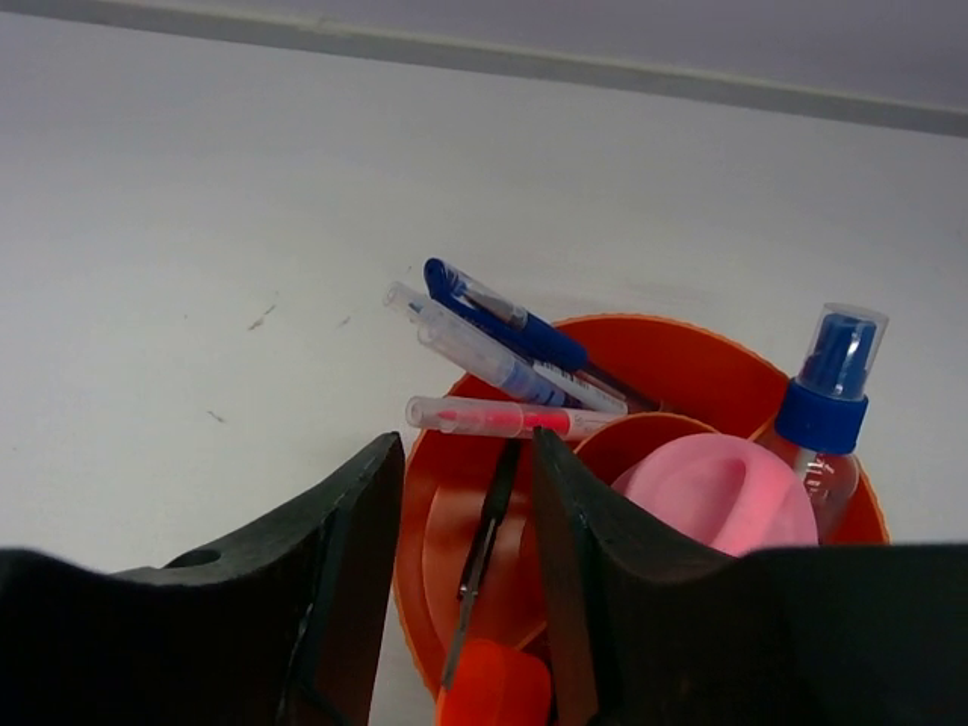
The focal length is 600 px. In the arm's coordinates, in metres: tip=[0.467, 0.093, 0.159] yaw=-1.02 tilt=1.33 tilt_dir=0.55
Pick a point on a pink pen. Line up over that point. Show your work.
Pink pen: at (451, 415)
Where the gripper would land: (471, 540)
Gap right in the image ≈ -0.005 m
Gap up in the image ≈ 0.015 m
Image right, in the arm's axes = (cos(yaw), sin(yaw)) = (cos(-1.02), sin(-1.02)) = (0.523, -0.852)
Image up, in the arm's axes = (-sin(yaw), cos(yaw)) = (0.852, 0.523)
Move = gap right × image right + gap up × image up = -0.005 × (0.523, -0.852) + 0.015 × (0.852, 0.523) = (0.010, 0.012) m
Goal = tip + move = (0.467, 0.093) + (0.010, 0.012) = (0.477, 0.105) m
Distance to move = √(0.010² + 0.012²) = 0.016 m
Lined up already (within 0.02 m)? 0.016 < 0.02, so yes
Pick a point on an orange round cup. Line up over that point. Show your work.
Orange round cup: at (704, 374)
Where the gripper would land: (471, 540)
Gap right in the image ≈ 0.089 m
Gap up in the image ≈ 0.050 m
Image right, in the arm's axes = (cos(yaw), sin(yaw)) = (cos(-1.02), sin(-1.02)) = (0.523, -0.852)
Image up, in the arm's axes = (-sin(yaw), cos(yaw)) = (0.852, 0.523)
Move = gap right × image right + gap up × image up = 0.089 × (0.523, -0.852) + 0.050 × (0.852, 0.523) = (0.089, -0.050) m
Goal = tip + move = (0.467, 0.093) + (0.089, -0.050) = (0.556, 0.043) m
Distance to move = √(0.089² + (-0.050)²) = 0.102 m
Lined up already (within 0.02 m)? 0.102 ≥ 0.02, so no
